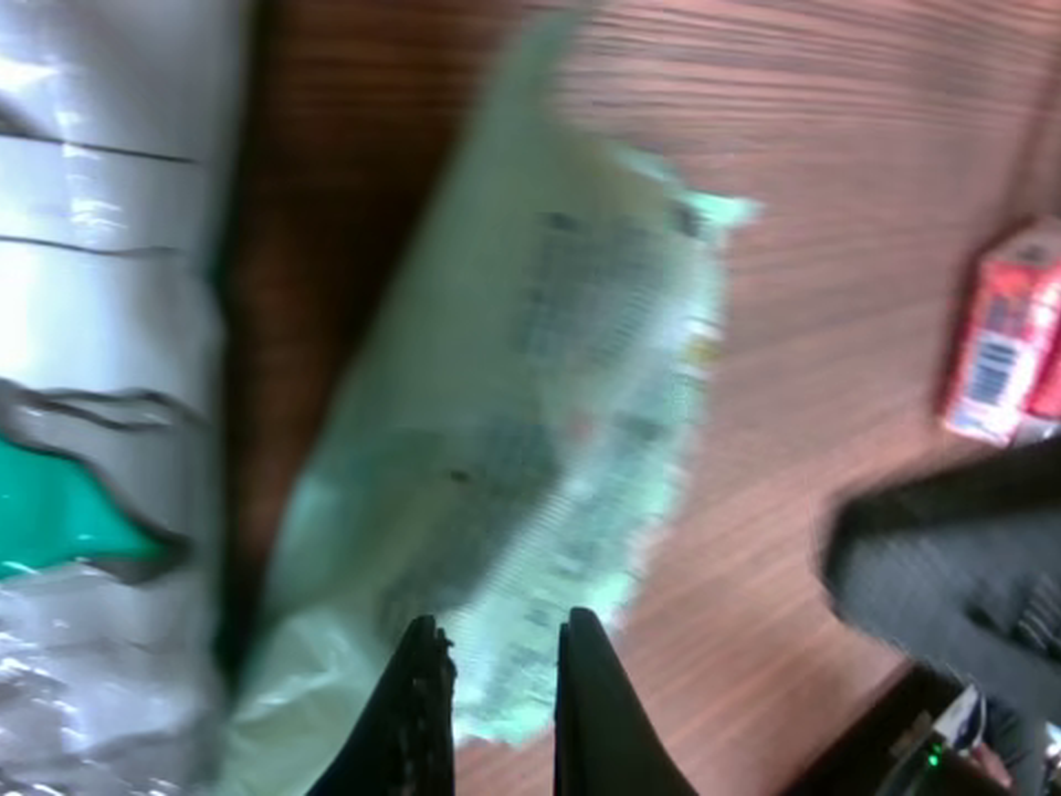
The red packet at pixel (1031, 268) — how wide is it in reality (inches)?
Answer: 1.2 in
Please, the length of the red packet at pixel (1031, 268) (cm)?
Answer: 8.6 cm
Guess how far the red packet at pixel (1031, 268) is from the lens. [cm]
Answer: 24.4 cm
